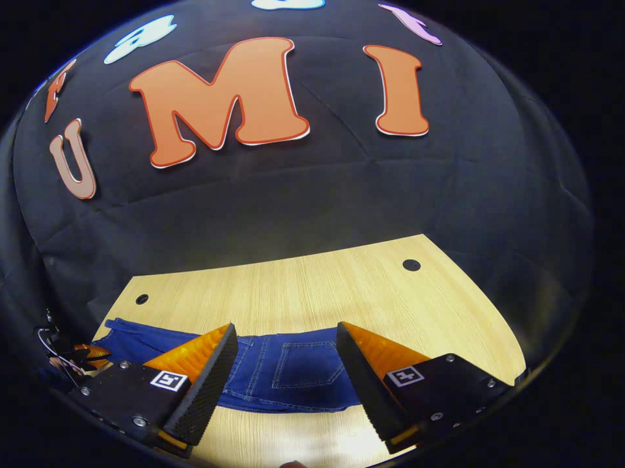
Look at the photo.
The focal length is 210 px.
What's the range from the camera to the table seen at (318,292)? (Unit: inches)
17.3

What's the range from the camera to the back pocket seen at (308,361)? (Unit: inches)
10.9

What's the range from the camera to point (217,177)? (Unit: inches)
15.6

